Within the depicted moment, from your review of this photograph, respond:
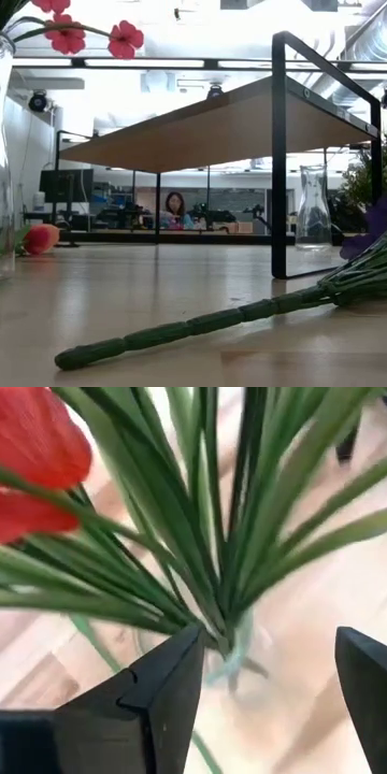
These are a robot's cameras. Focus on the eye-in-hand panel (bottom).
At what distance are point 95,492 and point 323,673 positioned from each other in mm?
263

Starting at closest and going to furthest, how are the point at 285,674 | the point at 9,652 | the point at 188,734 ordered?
the point at 188,734 < the point at 285,674 < the point at 9,652

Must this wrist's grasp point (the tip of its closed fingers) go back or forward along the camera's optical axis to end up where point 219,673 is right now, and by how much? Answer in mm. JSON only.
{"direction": "forward", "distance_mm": 157}

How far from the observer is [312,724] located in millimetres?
235

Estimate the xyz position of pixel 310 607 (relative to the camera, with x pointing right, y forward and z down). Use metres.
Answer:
(0.091, 0.261, 0.021)

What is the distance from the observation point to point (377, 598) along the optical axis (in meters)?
0.250

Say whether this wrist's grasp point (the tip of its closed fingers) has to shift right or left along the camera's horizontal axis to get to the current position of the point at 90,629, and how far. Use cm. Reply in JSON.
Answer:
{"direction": "left", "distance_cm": 11.0}

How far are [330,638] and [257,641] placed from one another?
2.18 inches

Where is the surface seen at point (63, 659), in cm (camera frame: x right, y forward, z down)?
(-10.5, 30.1, 6.5)

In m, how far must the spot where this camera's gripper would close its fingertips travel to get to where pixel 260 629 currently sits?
0.163

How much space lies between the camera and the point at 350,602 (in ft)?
0.835

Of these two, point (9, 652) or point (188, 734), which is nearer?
point (188, 734)

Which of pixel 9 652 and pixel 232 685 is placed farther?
pixel 9 652

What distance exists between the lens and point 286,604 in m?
0.267

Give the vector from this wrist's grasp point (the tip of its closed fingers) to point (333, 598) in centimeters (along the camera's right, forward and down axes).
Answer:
(8.3, 15.2, -0.6)

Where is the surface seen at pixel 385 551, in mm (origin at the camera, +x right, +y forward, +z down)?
(153, 259, -24)

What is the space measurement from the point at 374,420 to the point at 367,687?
12.05 inches

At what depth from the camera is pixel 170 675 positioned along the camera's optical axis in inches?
2.88

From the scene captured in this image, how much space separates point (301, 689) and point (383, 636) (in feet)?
0.239

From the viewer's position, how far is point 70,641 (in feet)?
1.000

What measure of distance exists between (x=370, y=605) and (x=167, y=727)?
0.225 meters

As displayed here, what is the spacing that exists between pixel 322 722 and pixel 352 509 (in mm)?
171

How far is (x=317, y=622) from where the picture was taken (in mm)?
256

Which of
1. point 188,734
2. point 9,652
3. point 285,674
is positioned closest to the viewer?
point 188,734

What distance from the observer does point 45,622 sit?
0.316 meters

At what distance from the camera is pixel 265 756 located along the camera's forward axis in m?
0.237

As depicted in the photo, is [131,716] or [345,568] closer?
[131,716]
